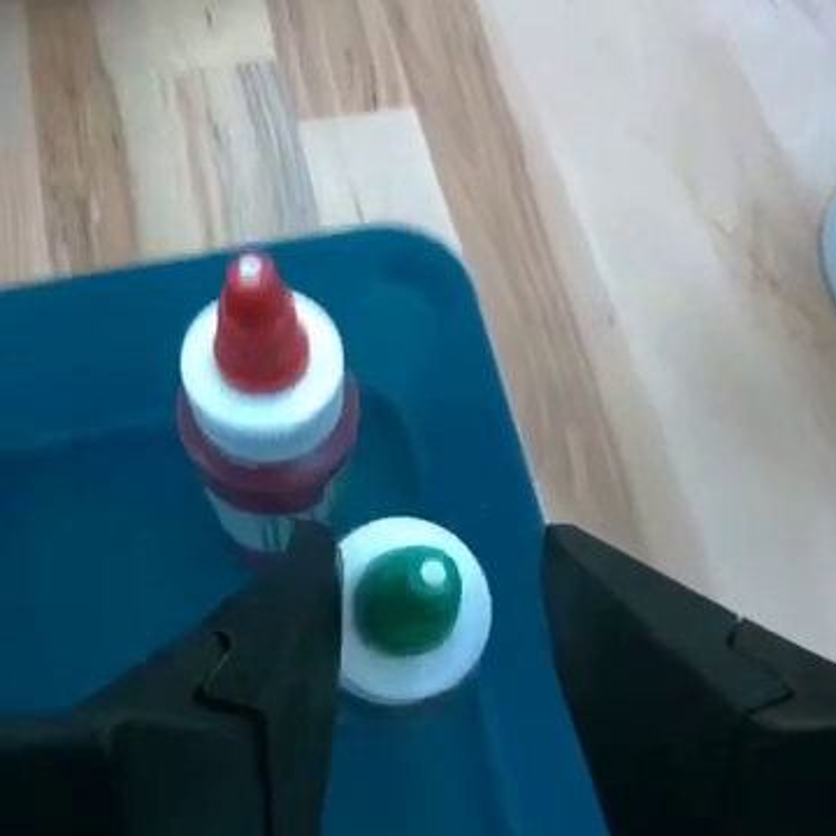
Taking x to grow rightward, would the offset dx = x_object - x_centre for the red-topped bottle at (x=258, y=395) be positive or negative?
negative
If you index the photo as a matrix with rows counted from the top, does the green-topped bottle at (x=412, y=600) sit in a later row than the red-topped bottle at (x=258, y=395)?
yes
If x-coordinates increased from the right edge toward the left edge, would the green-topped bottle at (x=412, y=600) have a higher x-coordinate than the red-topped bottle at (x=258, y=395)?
no
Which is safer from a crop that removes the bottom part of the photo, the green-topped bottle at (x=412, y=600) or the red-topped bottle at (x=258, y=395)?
the red-topped bottle
